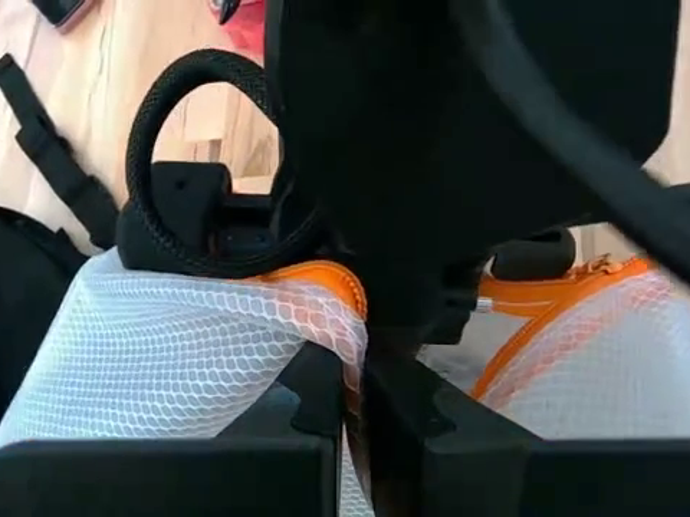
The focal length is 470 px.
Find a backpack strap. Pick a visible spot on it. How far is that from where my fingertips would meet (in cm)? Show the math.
Where the fingertips would meet: pixel (349, 343), depth ≈ 11.0 cm
Backpack strap: pixel (86, 196), depth ≈ 34.4 cm
Ahead = object depth − fingertip depth = 34.4 − 11.0 = 23.4 cm
Right of the fingertips ≈ -17.3 cm
Down from the fingertips ≈ -6.8 cm
Total distance = √(ahead² + right² + down²) = √(23.4² + (-17.3)² + (-6.8)²) = 29.9 cm
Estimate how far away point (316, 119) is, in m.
0.08
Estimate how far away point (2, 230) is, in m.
0.30
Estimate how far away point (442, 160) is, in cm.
8.2
